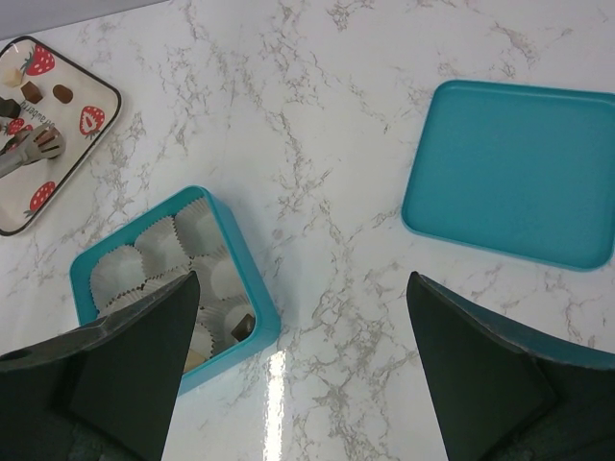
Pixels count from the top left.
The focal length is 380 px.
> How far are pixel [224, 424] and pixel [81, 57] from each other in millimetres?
635 millimeters.
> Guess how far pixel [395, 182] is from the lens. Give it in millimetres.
408 millimeters.
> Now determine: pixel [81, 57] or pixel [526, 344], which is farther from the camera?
Pixel [81, 57].
